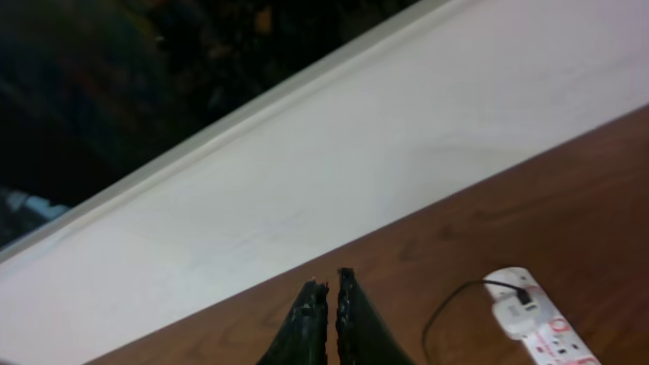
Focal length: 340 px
Along the optical axis, the spot at (x=134, y=112) is offset behind the spot at (x=599, y=199) by 75 centimetres.
The direct distance between the spot at (x=97, y=64) and the spot at (x=434, y=29) works out to 129 centimetres.
The camera sees the spot at (x=462, y=126) at a depth of 63 centimetres.
The depth of the spot at (x=97, y=64) is 128 centimetres.
From the lens, the spot at (x=99, y=33) is about 124 centimetres away.
